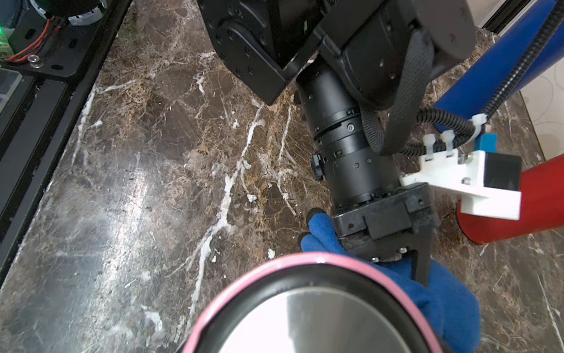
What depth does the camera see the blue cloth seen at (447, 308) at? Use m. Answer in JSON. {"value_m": 0.18}
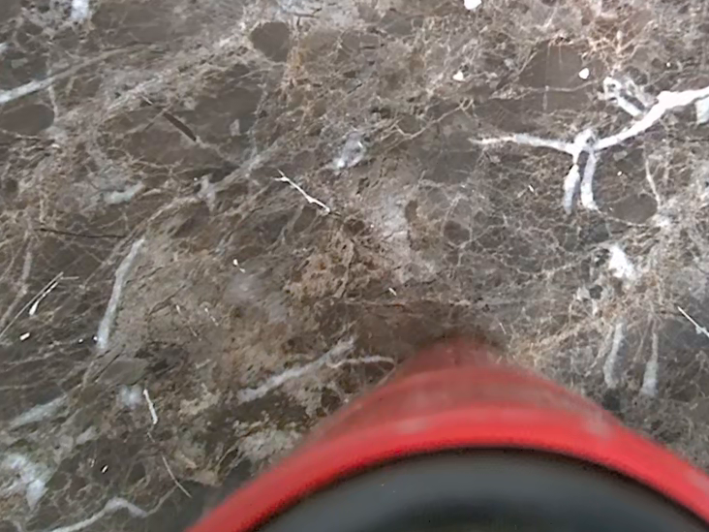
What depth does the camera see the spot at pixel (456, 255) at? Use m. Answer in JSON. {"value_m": 0.27}
